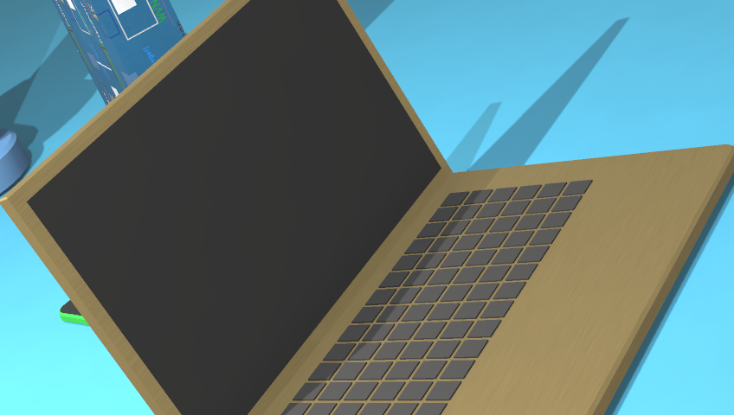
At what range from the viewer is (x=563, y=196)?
1.00m

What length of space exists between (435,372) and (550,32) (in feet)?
1.62

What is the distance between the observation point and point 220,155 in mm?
932

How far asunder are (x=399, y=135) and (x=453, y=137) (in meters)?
0.12

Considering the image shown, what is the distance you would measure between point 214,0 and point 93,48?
45.0 centimetres

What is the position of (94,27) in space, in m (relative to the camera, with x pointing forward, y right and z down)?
(1.281, -0.228, -0.151)

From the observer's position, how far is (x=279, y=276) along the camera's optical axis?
3.100ft

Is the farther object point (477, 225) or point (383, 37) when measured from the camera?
point (383, 37)

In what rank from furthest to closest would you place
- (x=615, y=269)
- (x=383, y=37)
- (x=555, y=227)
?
(x=383, y=37), (x=555, y=227), (x=615, y=269)

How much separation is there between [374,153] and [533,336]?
0.727 ft

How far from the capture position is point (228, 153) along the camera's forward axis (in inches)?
36.91

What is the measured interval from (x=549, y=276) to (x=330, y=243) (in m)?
0.15

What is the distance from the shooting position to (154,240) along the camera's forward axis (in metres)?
0.88

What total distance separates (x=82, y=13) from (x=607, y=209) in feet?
1.77

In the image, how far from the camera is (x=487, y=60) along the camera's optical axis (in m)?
1.29

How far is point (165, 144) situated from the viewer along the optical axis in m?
0.90

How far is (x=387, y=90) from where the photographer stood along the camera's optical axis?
1.06m

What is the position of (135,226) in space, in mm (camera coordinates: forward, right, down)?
(870, -131, 11)

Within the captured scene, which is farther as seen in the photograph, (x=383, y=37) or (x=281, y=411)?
(x=383, y=37)

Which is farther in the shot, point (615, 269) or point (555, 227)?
point (555, 227)

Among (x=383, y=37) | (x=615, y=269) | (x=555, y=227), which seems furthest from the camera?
(x=383, y=37)

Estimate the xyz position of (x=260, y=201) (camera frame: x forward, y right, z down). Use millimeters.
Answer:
(948, -66, -3)

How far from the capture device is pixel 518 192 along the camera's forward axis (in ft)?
3.37
